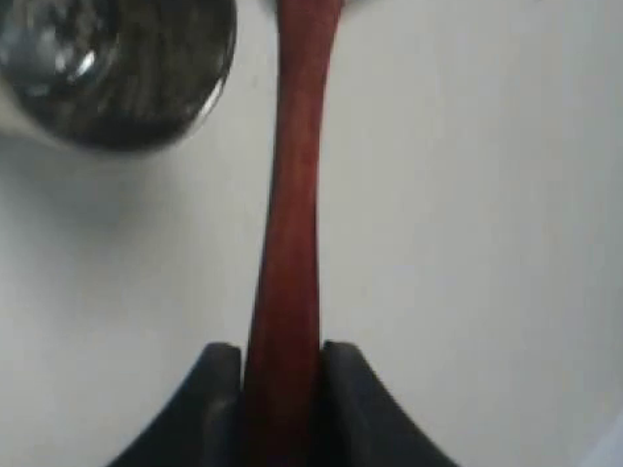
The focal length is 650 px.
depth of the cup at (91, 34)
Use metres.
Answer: 0.185 metres.
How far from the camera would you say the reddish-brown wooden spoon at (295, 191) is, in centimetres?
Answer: 10.5 centimetres.
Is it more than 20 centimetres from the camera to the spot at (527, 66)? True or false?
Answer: True.
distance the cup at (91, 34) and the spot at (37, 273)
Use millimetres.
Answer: 98 millimetres.
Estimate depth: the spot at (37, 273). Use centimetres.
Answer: 23.9 centimetres.
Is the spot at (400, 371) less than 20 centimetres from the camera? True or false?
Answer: False.
